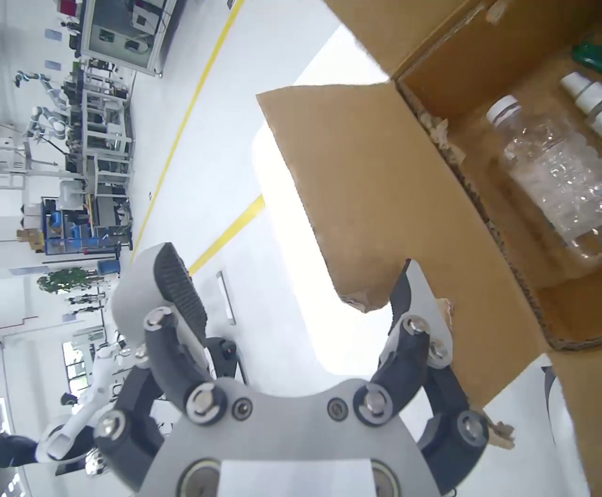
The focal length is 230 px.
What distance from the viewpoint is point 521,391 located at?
36.1 cm

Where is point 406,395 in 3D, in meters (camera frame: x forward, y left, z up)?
(0.064, -0.033, -0.042)

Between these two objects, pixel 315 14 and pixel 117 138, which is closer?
pixel 315 14

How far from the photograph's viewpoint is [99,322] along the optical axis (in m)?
4.964

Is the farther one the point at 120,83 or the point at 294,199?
the point at 120,83

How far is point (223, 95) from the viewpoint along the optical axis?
68.48 inches

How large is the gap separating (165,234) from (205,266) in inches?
47.09

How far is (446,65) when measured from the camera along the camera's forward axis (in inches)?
7.28

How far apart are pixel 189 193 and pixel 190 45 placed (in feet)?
4.688

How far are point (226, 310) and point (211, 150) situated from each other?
138.9cm

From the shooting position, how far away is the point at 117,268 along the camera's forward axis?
5.008 metres

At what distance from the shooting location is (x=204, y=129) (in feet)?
6.531

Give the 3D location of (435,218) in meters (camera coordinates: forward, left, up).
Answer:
(0.143, -0.092, 0.021)

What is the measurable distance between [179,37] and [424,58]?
3.201m

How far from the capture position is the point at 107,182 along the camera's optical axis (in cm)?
395.5

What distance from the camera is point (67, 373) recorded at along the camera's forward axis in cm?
436.7

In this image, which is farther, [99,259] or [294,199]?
[99,259]
